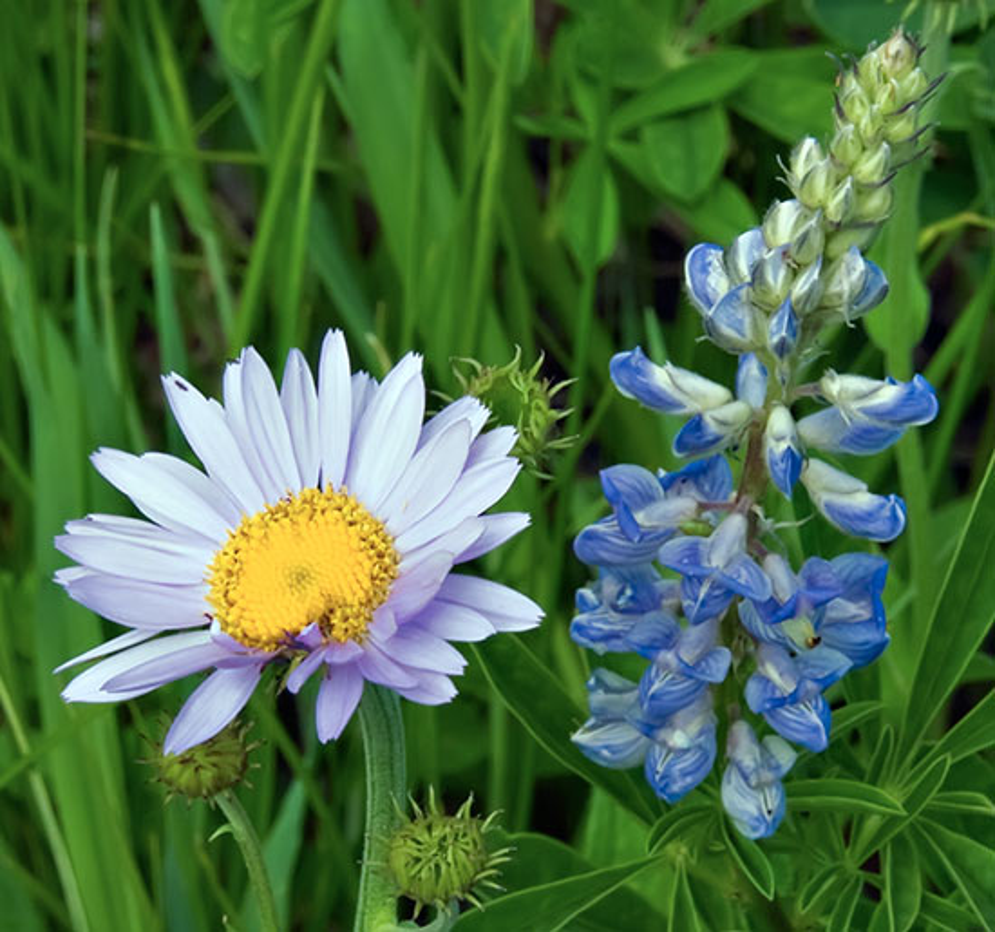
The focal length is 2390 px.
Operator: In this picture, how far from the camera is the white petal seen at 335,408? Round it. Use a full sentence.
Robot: The estimated depth of the white petal seen at 335,408 from the camera is 10 in.
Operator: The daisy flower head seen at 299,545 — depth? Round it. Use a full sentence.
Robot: The daisy flower head seen at 299,545 lies at roughly 9 in from the camera.
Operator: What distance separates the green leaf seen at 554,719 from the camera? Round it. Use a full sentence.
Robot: The camera sees the green leaf seen at 554,719 at a depth of 10 in.
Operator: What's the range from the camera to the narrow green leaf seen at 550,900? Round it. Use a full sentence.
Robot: The scene depth at the narrow green leaf seen at 550,900 is 10 in.
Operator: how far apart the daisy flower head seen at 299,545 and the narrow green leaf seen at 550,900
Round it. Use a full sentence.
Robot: The straight-line distance between the daisy flower head seen at 299,545 and the narrow green leaf seen at 550,900 is 2 in.
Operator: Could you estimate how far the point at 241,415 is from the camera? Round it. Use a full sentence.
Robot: The estimated depth of the point at 241,415 from the camera is 10 in.
